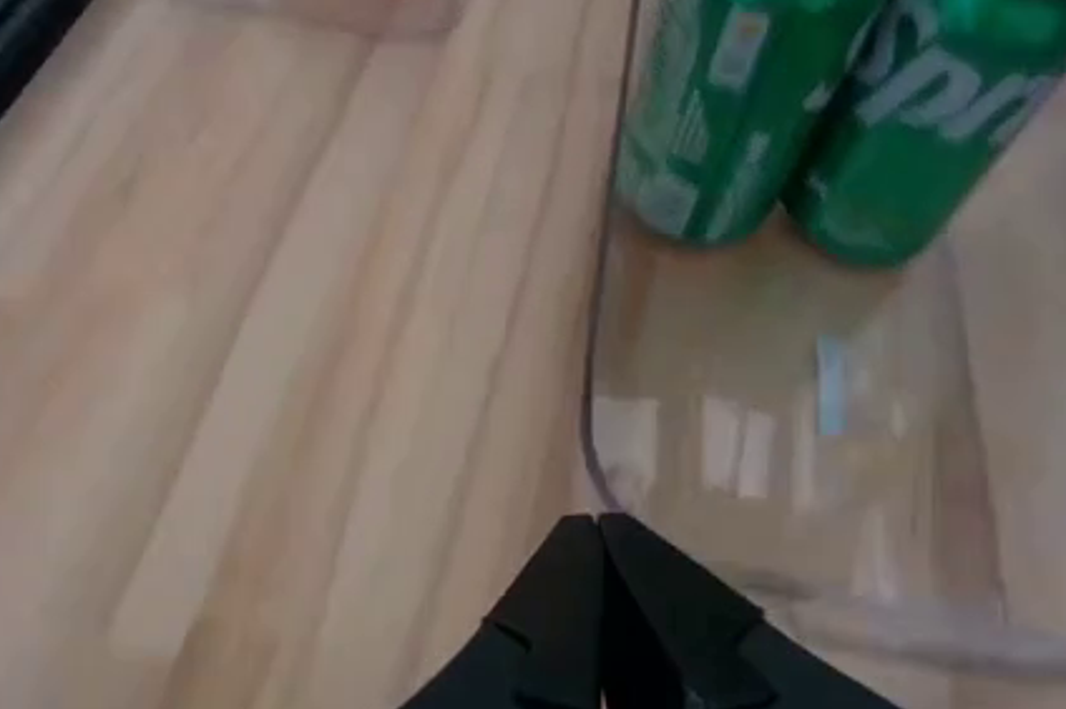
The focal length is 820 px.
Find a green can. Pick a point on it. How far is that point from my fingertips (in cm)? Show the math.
Where the fingertips would meet: pixel (586, 555), depth: about 11.0 cm
Green can: pixel (765, 16), depth: about 24.0 cm
Forward = object depth - fingertip depth = 24.0 - 11.0 = 13.0 cm
Right of the fingertips: about 6.5 cm
Down from the fingertips: about -13.7 cm
Total distance = sqrt(forward^2 + right^2 + down^2) = sqrt(13.0^2 + 6.5^2 + (-13.7)^2) = 20.0 cm
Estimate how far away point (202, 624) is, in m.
0.24
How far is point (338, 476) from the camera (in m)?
0.27
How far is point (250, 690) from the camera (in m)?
0.24
